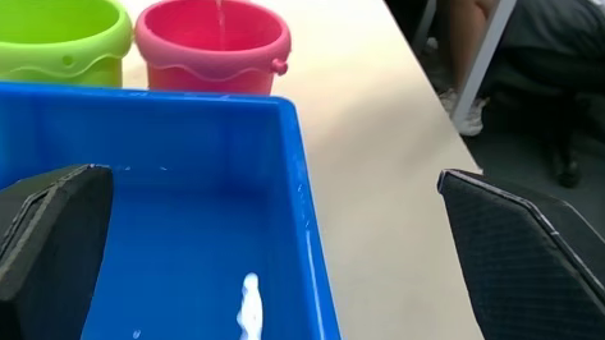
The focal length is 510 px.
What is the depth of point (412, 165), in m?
0.391
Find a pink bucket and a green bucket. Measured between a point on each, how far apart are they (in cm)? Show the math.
Pink bucket: at (191, 56), depth ~ 32.5 cm
Green bucket: at (85, 44), depth ~ 31.7 cm
Gap in the image plane ~ 6.6 cm
Depth gap = 32.5 - 31.7 = 0.8 cm
Distance = sqrt(gap in the image plane**2 + depth gap**2) = sqrt(6.6**2 + 0.8**2) = 6.6 cm
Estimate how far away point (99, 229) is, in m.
0.092
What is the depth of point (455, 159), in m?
0.402
